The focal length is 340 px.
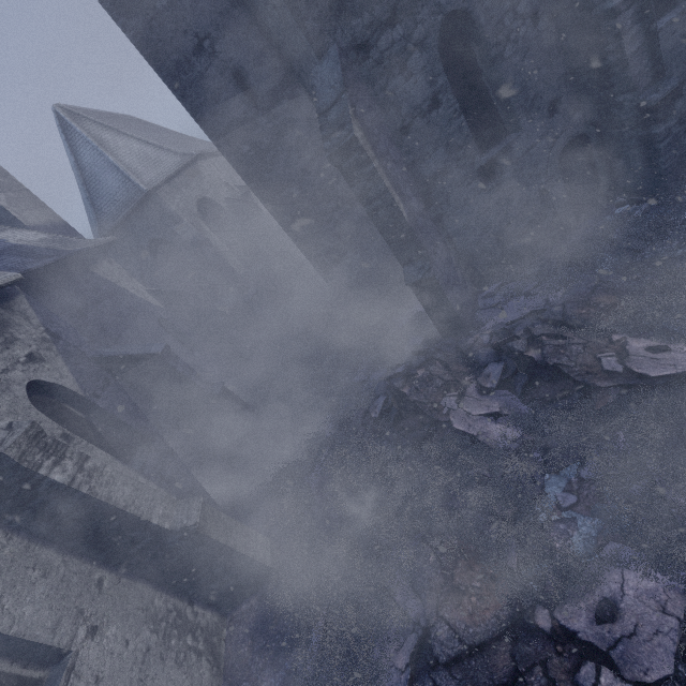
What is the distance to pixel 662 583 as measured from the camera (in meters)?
3.36

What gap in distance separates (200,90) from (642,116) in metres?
9.08

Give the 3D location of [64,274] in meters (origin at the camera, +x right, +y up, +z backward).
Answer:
(-8.38, 2.05, -10.33)

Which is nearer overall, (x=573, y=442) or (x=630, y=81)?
(x=573, y=442)

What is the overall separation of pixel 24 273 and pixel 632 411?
1269 centimetres

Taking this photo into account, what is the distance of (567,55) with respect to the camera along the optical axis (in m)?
6.85

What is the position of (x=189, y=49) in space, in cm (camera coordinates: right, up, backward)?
(-335, 638, -747)

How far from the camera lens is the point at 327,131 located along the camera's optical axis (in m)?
6.03

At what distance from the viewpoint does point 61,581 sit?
498cm

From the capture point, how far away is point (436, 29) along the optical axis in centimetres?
627

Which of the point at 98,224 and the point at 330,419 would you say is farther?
the point at 98,224

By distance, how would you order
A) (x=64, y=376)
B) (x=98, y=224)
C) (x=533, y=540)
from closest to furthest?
(x=533, y=540)
(x=64, y=376)
(x=98, y=224)

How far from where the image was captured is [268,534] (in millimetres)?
7652

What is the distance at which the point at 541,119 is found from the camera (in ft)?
24.0

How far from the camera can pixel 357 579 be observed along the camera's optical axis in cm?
531

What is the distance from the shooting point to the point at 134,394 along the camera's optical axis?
882 centimetres

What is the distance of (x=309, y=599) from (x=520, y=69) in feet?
34.8

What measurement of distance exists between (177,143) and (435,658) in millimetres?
20251

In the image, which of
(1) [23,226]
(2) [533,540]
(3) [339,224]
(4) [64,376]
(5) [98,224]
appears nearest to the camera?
(2) [533,540]

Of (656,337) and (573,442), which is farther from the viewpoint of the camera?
(656,337)

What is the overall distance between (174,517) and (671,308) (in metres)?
8.75

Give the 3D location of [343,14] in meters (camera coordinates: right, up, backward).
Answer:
(0.01, 5.64, -5.89)

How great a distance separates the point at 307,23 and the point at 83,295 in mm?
9478
